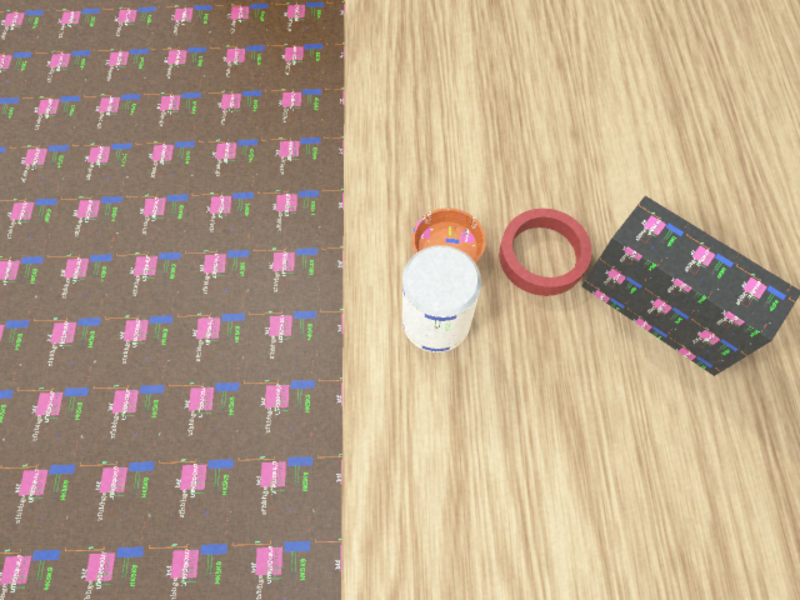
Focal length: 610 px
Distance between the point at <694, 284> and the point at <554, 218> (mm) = 180
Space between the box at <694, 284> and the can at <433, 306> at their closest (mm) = 132
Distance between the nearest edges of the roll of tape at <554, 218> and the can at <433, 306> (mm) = 60
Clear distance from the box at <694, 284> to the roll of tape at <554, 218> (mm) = 5
